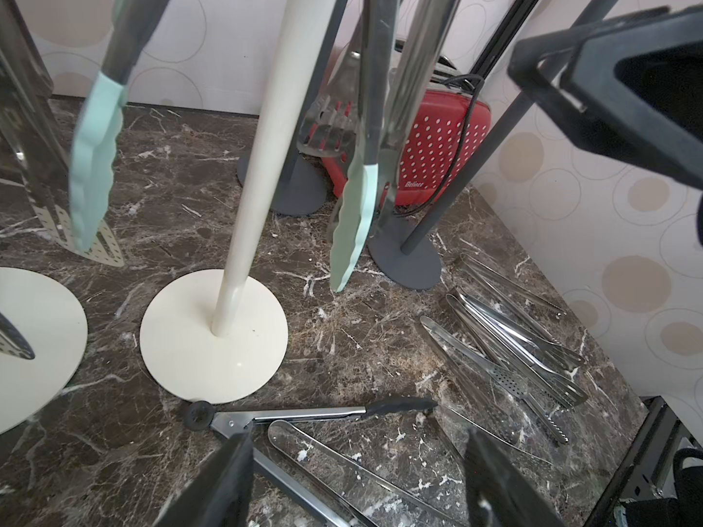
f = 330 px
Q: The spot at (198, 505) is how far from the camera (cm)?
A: 6.8 centimeters.
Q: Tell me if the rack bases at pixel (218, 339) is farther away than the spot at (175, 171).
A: Nope.
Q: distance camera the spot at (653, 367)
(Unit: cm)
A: 60.9 centimeters.
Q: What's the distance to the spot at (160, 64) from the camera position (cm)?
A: 48.8 centimeters.
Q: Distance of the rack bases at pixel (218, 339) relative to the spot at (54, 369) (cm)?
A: 12.4 centimeters.
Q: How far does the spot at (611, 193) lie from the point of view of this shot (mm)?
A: 624 millimeters.
